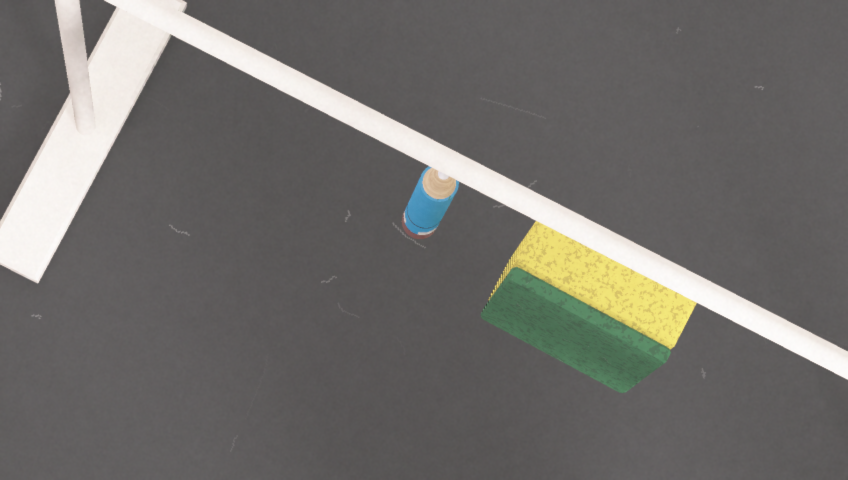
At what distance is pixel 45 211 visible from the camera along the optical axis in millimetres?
1353

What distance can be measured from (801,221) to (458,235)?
0.18 meters

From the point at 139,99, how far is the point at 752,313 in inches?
16.84

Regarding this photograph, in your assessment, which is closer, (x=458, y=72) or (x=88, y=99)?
(x=88, y=99)

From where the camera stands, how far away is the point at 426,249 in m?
1.38

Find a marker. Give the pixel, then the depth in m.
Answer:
(428,203), 1.115 m

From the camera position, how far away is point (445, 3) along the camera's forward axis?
1.40 m

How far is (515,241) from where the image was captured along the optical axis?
4.540ft

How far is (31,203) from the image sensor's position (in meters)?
1.35

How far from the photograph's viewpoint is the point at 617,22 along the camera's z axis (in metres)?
1.41

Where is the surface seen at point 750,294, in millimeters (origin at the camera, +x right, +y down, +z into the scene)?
(166, 28, 1390)

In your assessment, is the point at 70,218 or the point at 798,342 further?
the point at 70,218

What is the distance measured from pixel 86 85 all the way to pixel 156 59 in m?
0.12

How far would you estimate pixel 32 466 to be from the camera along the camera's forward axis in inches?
52.88

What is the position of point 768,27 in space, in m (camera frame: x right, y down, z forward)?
(0.178, -0.110, 1.415)

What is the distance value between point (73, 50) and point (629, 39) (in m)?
0.34

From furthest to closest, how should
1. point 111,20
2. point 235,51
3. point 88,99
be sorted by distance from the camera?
point 111,20
point 88,99
point 235,51

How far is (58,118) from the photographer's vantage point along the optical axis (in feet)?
4.47
